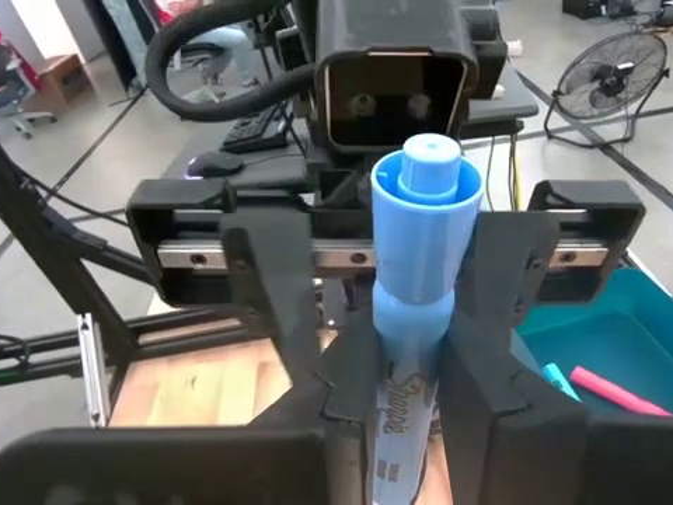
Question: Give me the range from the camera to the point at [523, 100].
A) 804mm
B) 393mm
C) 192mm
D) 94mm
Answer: A

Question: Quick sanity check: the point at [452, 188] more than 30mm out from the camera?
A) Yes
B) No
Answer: A

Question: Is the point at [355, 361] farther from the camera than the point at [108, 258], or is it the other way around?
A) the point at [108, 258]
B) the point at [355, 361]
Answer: A

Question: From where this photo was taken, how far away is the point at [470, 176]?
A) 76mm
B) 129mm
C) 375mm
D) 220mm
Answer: A

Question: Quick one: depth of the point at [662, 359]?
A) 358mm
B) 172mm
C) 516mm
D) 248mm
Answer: C

